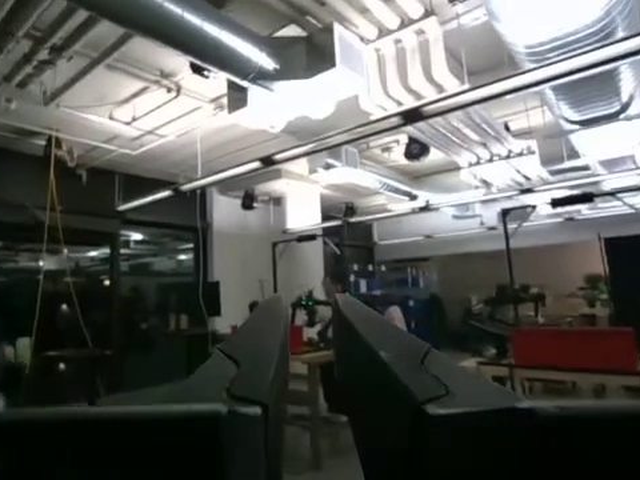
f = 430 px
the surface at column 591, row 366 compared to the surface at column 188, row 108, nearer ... surface at column 591, row 366
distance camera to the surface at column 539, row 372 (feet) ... 8.0
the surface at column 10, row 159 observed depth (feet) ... 14.2
